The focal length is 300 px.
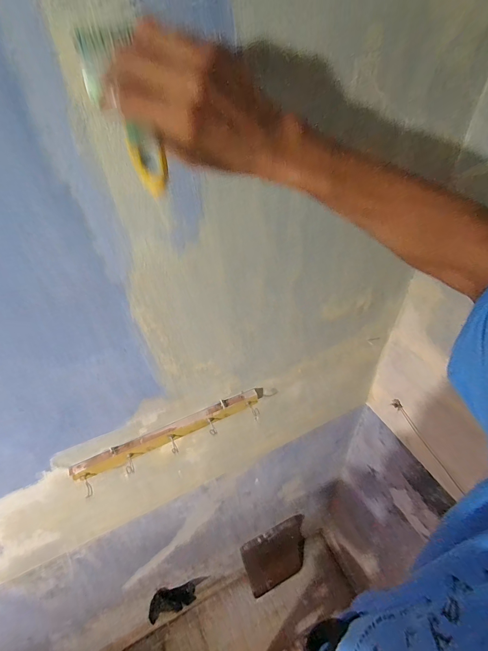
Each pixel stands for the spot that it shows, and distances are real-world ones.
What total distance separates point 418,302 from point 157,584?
1412 millimetres

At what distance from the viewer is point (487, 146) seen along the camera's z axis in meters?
0.506

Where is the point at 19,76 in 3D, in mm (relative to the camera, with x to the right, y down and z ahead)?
(-192, -213, 253)

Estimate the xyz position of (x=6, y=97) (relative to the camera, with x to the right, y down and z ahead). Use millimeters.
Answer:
(-208, -200, 259)

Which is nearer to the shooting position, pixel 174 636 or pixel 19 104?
pixel 19 104

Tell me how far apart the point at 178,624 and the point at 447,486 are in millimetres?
1729

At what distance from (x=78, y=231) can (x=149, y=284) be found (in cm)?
10.6

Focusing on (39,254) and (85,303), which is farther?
(85,303)

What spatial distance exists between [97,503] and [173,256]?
614mm

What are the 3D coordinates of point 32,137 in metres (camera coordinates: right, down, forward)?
(-0.200, -0.178, 0.279)

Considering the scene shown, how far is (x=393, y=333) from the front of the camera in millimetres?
780

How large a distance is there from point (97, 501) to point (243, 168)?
753 mm

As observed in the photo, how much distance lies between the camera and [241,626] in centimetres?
161.3

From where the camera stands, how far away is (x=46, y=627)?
93.9 cm

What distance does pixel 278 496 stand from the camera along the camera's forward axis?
1.239m

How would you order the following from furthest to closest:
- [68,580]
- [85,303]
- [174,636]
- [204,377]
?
[174,636], [68,580], [204,377], [85,303]

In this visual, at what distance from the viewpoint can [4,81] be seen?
0.253 m

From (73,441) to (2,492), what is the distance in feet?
0.506

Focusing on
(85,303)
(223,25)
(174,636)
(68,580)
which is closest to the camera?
(223,25)

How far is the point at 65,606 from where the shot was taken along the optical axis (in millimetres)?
926

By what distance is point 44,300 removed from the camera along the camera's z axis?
14.67 inches

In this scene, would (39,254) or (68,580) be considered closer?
(39,254)

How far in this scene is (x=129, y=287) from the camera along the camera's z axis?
15.89 inches
